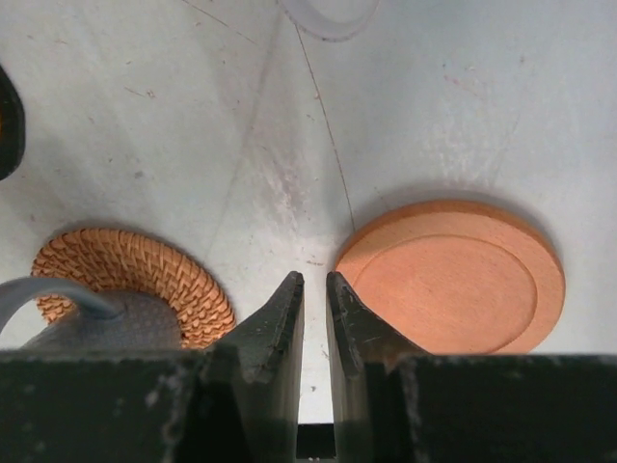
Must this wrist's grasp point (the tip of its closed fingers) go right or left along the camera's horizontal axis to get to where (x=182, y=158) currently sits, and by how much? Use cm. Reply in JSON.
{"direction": "left", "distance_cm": 4.8}

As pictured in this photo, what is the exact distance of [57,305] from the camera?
20.1 cm

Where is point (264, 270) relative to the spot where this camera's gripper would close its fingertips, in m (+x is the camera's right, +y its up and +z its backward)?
(-0.020, 0.002, -0.027)

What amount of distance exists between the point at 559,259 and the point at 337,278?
0.275ft

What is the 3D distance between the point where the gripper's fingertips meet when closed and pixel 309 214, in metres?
0.026

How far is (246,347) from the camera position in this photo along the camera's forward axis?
0.276ft

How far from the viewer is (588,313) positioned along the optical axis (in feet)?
0.532

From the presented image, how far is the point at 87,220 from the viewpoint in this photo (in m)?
0.176

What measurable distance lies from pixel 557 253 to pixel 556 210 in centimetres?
1.9

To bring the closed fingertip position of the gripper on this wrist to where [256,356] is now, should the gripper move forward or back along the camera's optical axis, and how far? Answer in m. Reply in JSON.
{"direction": "back", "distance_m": 0.071}

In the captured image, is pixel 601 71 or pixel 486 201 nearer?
pixel 601 71

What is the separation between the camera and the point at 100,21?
0.421 feet

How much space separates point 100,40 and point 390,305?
5.44 inches

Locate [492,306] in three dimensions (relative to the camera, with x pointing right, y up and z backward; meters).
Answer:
(0.071, -0.029, -0.158)

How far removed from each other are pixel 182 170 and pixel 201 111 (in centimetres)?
2.5

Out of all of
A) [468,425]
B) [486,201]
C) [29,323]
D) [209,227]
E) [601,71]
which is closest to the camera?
[468,425]

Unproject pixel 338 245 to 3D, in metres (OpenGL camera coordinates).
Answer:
(0.012, -0.005, -0.162)

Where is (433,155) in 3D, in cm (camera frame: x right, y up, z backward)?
(4.1, 2.5, -13.6)

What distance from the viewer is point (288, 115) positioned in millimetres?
136

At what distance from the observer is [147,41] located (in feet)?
0.426

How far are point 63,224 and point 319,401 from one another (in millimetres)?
154

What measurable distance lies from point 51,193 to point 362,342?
149 mm

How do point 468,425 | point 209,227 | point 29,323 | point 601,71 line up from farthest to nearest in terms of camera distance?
point 29,323 > point 209,227 > point 601,71 > point 468,425

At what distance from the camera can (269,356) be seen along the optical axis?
7.9 cm

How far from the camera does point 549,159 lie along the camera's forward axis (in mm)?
130

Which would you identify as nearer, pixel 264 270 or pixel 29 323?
pixel 264 270
